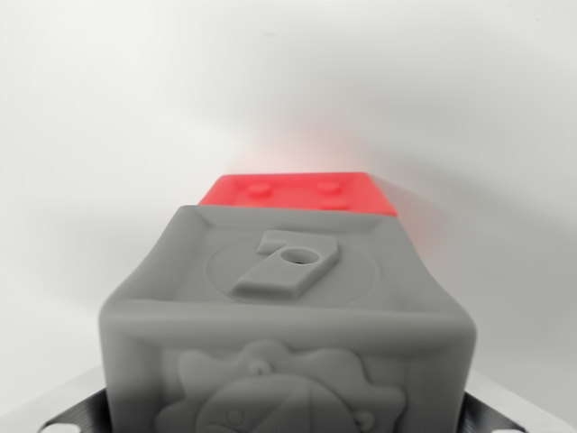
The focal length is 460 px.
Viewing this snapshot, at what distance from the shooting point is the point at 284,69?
0.153 metres

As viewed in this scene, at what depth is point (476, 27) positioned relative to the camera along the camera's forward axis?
0.488 feet

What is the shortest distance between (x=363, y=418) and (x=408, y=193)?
0.333ft

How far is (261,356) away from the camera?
2.83 inches

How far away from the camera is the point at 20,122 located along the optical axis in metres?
0.158

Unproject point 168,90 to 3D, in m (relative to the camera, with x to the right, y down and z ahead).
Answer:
(-0.043, -0.043, 0.155)

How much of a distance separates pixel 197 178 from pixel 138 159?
2.2 cm

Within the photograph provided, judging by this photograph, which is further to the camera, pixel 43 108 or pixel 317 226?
pixel 43 108

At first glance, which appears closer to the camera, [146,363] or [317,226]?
[146,363]

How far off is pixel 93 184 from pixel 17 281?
0.165 ft

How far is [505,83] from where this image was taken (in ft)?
0.504

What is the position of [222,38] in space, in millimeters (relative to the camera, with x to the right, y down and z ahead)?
(-24, -59, 150)

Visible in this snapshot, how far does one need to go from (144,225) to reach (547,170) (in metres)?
0.146

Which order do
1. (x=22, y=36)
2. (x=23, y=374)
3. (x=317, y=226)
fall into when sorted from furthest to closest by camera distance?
(x=23, y=374) → (x=22, y=36) → (x=317, y=226)

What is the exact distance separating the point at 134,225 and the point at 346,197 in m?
0.080

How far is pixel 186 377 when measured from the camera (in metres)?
0.074

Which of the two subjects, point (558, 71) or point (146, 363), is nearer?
point (146, 363)

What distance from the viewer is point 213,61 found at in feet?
0.499

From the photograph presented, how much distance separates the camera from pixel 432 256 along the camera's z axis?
0.171 metres

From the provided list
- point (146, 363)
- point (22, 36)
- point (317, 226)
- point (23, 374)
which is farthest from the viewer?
point (23, 374)

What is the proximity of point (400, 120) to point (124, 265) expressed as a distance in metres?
0.114

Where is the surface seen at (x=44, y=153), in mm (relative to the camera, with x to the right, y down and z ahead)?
(-88, -22, 161)

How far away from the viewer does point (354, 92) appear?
0.155 metres
